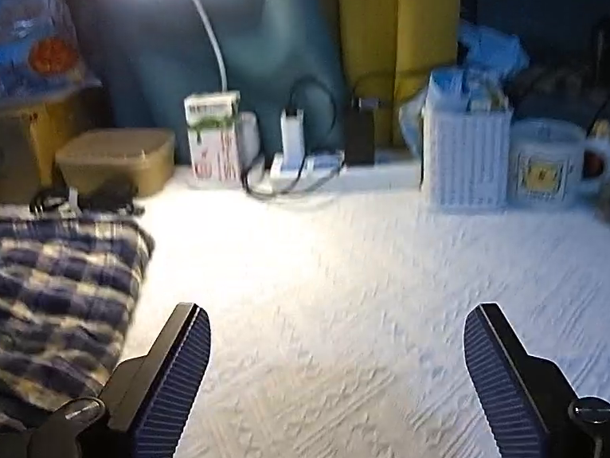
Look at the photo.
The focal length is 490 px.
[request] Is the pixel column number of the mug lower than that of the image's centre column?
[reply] no
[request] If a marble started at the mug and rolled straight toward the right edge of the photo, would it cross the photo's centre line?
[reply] no
